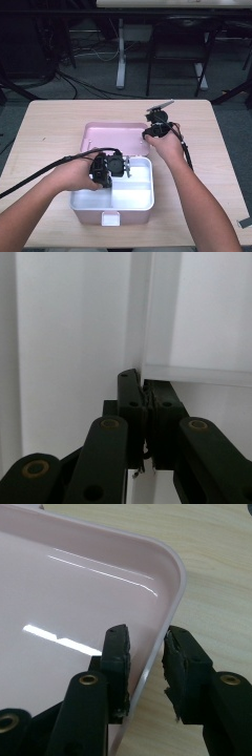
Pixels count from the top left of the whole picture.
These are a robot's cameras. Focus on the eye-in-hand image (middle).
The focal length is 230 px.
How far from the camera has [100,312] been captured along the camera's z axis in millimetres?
160

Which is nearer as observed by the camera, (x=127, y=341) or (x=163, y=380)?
(x=163, y=380)

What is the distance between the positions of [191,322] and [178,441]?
0.106 metres

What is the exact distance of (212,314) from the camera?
15.6cm

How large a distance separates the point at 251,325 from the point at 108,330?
0.098 metres

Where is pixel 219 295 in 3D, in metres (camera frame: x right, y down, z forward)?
(0.062, -0.055, 0.153)

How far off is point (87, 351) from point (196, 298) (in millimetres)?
84

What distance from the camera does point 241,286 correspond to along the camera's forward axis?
15.1cm

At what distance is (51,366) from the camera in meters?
0.171

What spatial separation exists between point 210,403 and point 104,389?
0.079m

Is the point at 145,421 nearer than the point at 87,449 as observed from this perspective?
No

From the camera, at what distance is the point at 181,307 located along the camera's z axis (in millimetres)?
156

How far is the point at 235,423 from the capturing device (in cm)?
17.1

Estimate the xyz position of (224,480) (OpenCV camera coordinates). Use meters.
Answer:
(0.022, 0.023, 0.051)

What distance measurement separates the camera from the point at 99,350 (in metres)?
0.165

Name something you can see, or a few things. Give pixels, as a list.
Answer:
- upright white divider [146, 315]

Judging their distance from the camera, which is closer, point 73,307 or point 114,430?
point 114,430

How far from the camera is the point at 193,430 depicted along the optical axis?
0.231 ft
